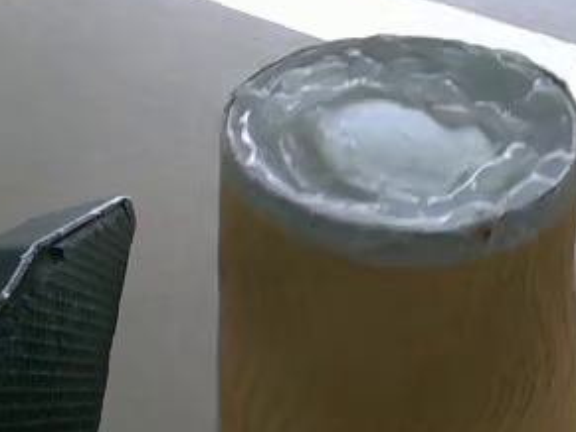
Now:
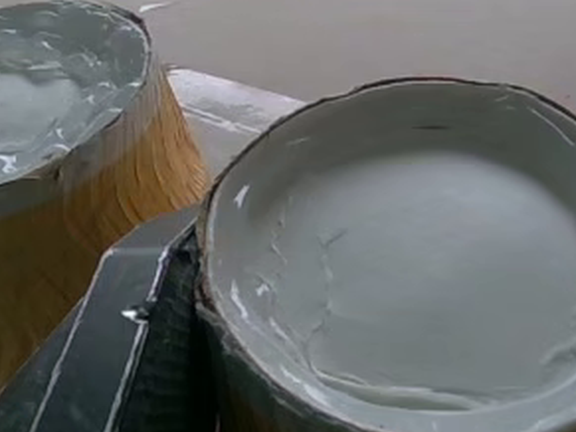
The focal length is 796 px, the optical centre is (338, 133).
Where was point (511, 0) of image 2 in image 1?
out of view
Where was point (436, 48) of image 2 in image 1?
out of view
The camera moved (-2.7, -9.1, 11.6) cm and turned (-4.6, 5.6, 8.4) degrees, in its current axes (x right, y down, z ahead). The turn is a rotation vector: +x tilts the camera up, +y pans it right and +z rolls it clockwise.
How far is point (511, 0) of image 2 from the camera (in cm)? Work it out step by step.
Match in image 1: out of view, so can't triangulate
Depth by eye: about 30.0 cm
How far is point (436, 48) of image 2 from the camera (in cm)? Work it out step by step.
Match in image 1: out of view, so can't triangulate
Depth by eye: about 27.5 cm
